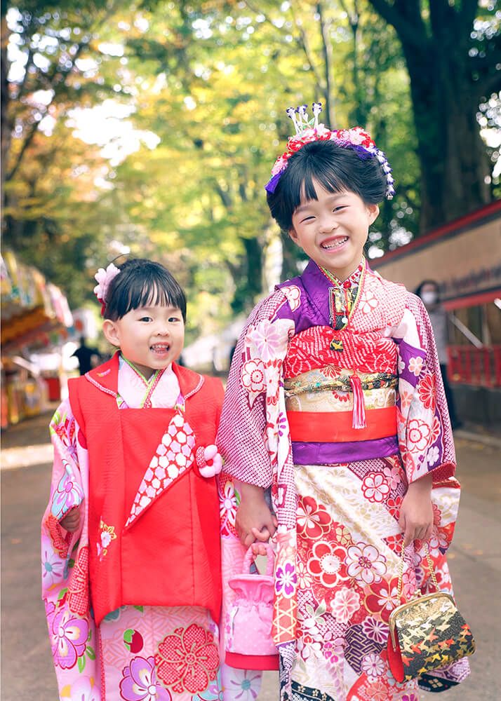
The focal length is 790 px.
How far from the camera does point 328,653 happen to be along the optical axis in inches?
88.6

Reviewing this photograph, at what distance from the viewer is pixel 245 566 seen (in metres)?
2.44

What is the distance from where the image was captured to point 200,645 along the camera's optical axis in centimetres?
259

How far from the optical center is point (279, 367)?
2289 millimetres

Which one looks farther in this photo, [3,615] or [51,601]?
[3,615]

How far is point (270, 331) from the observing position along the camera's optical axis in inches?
90.3

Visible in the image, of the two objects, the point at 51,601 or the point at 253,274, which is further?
the point at 253,274

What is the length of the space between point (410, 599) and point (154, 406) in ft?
3.29

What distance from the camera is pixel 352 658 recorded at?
2.30m

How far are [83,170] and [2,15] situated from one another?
24.2 feet

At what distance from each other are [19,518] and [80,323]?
61.4 feet

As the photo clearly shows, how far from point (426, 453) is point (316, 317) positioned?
504mm

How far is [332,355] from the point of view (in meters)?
2.28

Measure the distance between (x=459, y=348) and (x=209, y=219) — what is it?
16018 mm

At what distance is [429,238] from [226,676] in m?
9.23

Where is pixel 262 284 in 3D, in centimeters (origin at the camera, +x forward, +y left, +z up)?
(2517, -37, 211)

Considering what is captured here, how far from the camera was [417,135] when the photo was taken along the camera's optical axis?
1213 cm

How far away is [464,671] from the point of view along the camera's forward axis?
93.7 inches

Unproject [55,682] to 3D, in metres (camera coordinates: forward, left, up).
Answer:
(3.23, 0.80, -1.36)

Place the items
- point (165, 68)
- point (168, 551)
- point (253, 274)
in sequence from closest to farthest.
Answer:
point (168, 551) < point (165, 68) < point (253, 274)

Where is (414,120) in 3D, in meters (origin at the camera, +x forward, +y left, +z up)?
(12.36, -2.56, 3.60)

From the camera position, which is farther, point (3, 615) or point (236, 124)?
point (236, 124)

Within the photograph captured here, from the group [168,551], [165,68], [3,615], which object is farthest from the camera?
[165,68]
